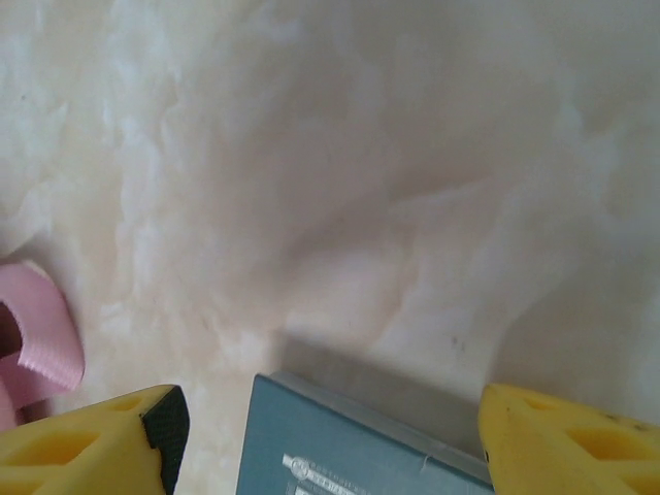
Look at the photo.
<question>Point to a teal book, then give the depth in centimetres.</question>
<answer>340,458, 10.3 centimetres</answer>
